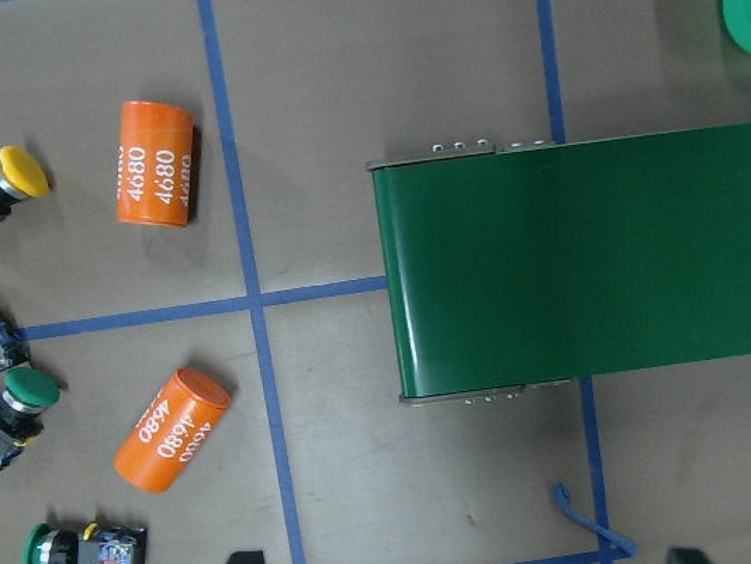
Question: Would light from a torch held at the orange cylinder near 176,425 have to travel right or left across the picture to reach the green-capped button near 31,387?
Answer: Left

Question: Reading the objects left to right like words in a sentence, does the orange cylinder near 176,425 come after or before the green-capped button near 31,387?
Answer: After

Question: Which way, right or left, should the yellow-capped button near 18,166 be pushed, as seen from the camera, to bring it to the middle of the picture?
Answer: Right

